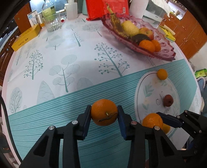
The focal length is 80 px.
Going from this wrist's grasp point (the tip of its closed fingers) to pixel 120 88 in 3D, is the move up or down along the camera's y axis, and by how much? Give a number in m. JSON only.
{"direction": "up", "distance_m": 0.033}

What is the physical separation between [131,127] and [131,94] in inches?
4.29

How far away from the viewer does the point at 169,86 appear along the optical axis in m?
0.20

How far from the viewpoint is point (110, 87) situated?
17.3 cm

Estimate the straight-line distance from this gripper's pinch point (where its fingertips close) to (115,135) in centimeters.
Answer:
6.9

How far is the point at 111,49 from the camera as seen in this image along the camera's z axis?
0.21m

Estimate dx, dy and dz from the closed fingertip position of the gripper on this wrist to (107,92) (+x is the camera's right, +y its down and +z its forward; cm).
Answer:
(1.0, -2.4, 3.8)

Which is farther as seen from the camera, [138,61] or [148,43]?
[138,61]

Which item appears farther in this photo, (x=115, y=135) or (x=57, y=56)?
(x=57, y=56)

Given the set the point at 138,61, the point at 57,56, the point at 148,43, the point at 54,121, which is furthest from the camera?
the point at 138,61

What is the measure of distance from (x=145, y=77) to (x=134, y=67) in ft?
0.13

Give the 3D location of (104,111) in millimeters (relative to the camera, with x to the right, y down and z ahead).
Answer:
(2, 30, 97)

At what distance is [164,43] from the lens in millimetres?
208

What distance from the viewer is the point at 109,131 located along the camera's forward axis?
0.14m

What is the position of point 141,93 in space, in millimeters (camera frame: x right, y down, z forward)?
(92, 15, 176)

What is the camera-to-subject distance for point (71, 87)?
0.534 feet

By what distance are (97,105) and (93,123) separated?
0.06m

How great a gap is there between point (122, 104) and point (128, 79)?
6.2 cm

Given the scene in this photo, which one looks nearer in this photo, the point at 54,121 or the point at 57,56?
the point at 54,121

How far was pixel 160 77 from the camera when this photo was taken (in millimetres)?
189

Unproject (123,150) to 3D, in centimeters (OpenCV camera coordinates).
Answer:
(4.5, 13.6, 12.7)

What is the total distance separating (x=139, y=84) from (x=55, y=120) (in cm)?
21.2

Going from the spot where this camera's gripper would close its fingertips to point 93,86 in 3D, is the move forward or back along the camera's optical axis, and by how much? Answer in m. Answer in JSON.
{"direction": "forward", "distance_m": 0.039}

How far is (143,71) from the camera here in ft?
0.66

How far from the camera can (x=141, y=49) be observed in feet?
0.44

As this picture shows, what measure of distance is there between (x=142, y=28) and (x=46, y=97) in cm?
36.8

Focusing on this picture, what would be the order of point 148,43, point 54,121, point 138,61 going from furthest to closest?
1. point 138,61
2. point 148,43
3. point 54,121
